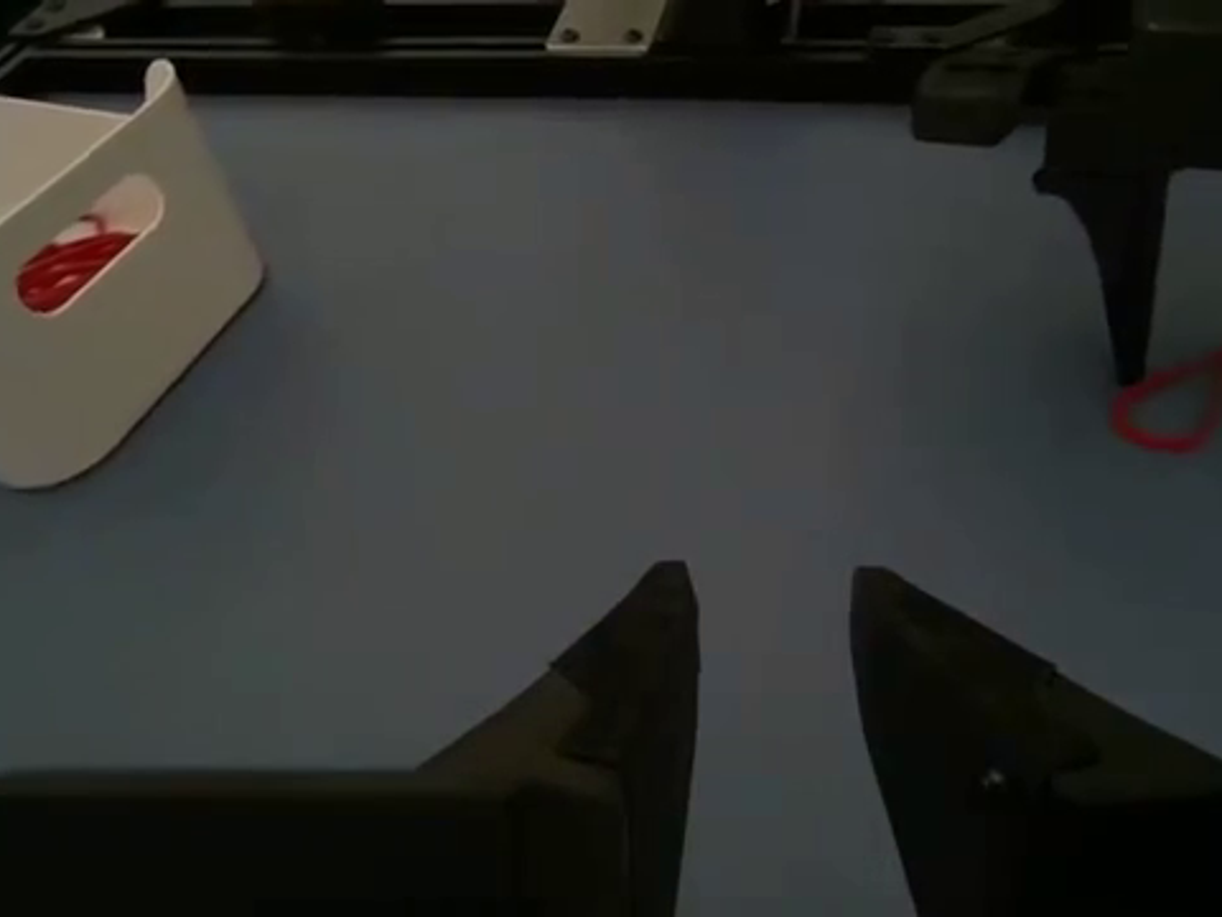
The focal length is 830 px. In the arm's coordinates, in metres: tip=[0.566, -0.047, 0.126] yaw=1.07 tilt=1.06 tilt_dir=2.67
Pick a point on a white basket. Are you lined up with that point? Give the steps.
White basket: pixel (24, 390)
Going straight down, the gripper lands at: (775, 853)
Error right in the image ≈ -0.218 m
Error up in the image ≈ 0.120 m
Image right, in the arm's axes = (cos(yaw), sin(yaw)) = (cos(1.07), sin(1.07)) = (0.480, 0.877)
Image up, in the arm's axes = (-sin(yaw), cos(yaw)) = (-0.877, 0.480)
Move = error right · image right + error up · image up = -0.218 · (0.480, 0.877) + 0.120 · (-0.877, 0.480) = (-0.210, -0.134) m
Target = tip + move = (0.566, -0.047) + (-0.210, -0.134) = (0.356, -0.181) m
Length of the move = √((-0.210)² + (-0.134)²) = 0.249 m
Lined up (within 0.02 m)? 0.249 ≥ 0.02, so no
